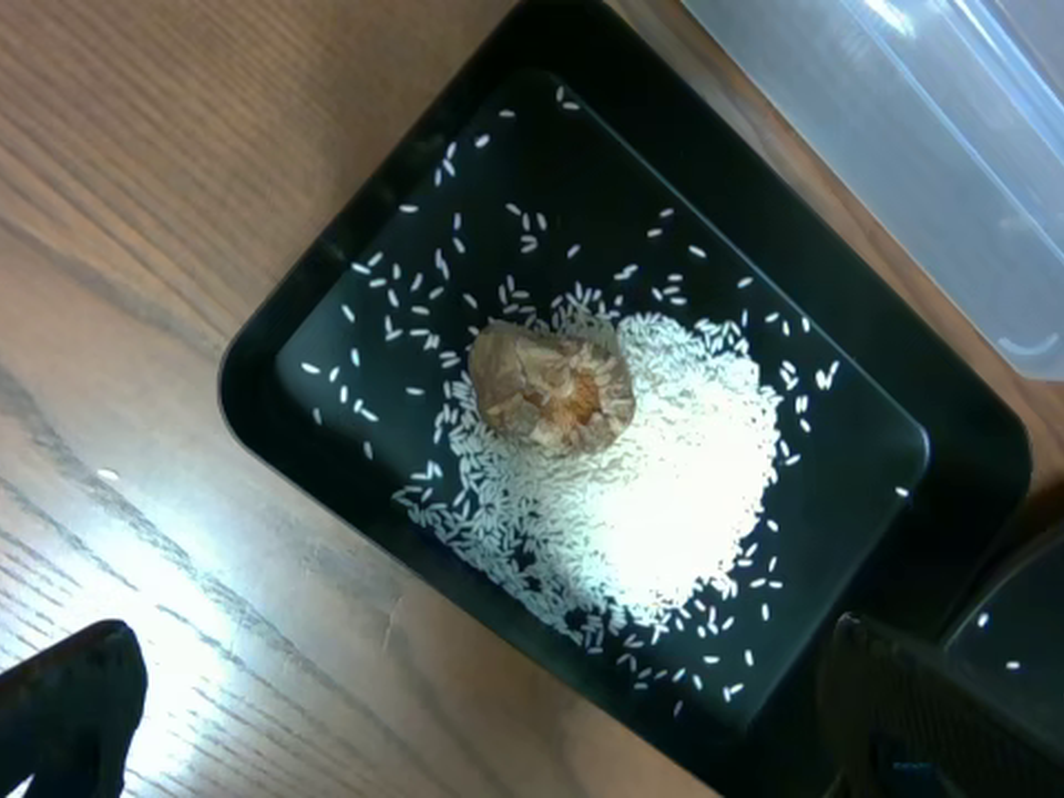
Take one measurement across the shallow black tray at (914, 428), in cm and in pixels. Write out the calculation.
True span ≈ 28.2 cm
Opposite edges: (369, 183), (939, 627)
Span in the image = √((939 - 369)² + (627 - 183)²) = 723 px
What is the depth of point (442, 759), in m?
0.278
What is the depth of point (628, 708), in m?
0.287
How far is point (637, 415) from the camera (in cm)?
28.4
